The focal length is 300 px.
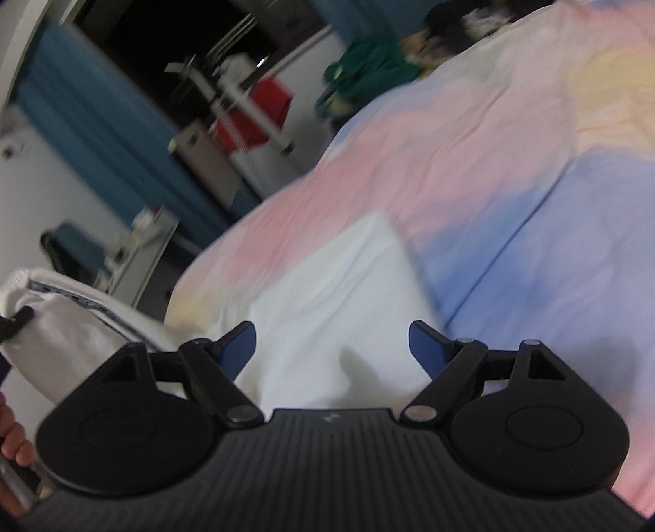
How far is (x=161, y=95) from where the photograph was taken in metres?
1.721

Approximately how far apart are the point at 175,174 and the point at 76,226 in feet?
2.682

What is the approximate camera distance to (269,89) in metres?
1.289

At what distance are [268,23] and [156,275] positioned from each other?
188.9 cm

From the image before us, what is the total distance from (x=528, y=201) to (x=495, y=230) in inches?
1.99

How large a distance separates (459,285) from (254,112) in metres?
1.143

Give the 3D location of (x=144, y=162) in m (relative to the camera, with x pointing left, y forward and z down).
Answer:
(1.266, 1.691, -0.623)

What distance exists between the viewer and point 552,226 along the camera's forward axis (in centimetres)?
23.5

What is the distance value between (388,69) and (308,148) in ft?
2.630

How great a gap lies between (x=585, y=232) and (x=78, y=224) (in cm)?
239.9

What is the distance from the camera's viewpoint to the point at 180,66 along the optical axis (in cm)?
97.8

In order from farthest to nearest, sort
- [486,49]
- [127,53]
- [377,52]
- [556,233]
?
1. [127,53]
2. [377,52]
3. [486,49]
4. [556,233]

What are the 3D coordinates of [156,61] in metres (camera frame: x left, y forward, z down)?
(1.260, 1.567, -1.376)

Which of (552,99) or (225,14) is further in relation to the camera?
(225,14)

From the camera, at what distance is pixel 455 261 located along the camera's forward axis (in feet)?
0.938

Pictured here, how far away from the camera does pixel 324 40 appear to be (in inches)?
56.81

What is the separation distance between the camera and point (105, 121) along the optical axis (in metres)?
1.456

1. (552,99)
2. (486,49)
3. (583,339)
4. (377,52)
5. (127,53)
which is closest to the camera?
(583,339)

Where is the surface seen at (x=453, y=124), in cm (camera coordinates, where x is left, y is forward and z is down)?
(-19.0, 42.9, -20.9)

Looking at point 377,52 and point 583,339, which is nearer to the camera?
point 583,339

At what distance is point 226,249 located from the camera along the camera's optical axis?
0.669 meters

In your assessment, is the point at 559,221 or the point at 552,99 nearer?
the point at 559,221

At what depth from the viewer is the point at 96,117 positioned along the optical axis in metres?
1.423
